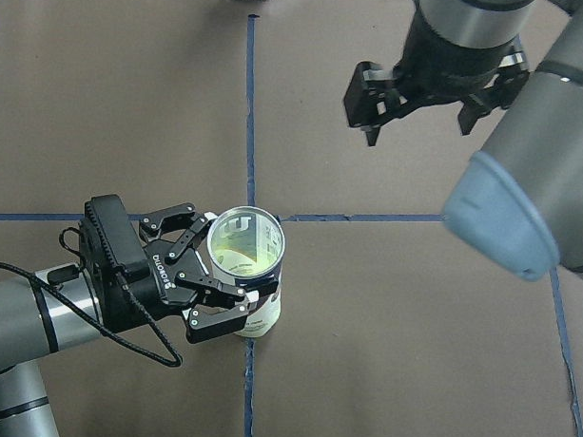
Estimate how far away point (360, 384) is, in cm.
81.9
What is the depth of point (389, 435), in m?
0.80
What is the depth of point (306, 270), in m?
0.87
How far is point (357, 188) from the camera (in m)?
0.91
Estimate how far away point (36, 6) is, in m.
1.02
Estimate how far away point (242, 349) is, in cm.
82.9
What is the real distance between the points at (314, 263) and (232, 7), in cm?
44.3
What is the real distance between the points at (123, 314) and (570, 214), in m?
0.38
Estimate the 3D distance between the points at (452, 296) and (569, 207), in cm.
49.9
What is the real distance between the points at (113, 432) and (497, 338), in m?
0.49
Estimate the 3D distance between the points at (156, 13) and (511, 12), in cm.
72.5
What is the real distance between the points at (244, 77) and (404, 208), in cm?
30.9
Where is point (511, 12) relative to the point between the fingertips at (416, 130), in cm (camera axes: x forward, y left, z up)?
-21.0, -1.4, 2.3
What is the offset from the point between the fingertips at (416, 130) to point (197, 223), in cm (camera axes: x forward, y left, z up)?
3.6, 21.4, -8.5
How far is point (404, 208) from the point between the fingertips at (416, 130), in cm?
27.0
